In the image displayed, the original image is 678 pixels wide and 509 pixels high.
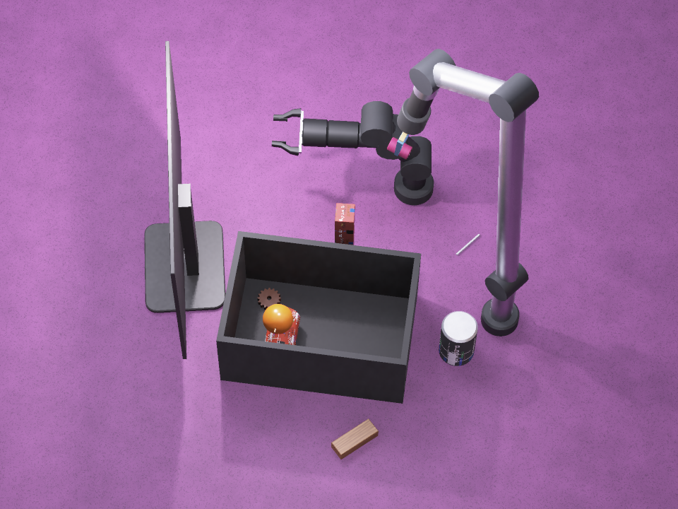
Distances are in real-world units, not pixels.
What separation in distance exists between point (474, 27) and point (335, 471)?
1.182 metres

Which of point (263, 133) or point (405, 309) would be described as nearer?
point (405, 309)

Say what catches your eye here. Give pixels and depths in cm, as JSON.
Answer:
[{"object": "monitor", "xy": [186, 241], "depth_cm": 360.1}, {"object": "can", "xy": [458, 338], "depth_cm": 353.2}]

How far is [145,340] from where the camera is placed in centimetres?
364.8

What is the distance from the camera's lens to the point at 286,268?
3669mm

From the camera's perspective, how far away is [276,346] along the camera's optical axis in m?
3.450

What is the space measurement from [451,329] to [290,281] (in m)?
0.384

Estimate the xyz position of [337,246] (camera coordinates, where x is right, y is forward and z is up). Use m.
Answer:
(-0.004, 3.573, 0.017)

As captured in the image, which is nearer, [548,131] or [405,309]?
[405,309]

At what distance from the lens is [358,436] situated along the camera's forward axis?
11.519 ft

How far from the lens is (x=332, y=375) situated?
3.514m

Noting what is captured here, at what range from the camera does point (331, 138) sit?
3652 mm

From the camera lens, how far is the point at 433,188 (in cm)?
382.7

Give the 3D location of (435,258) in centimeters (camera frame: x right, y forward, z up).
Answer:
(20.8, 375.9, -0.8)

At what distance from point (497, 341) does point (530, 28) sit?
0.841 metres

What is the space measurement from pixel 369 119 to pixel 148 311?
0.617 metres

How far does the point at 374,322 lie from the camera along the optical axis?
3.671 metres
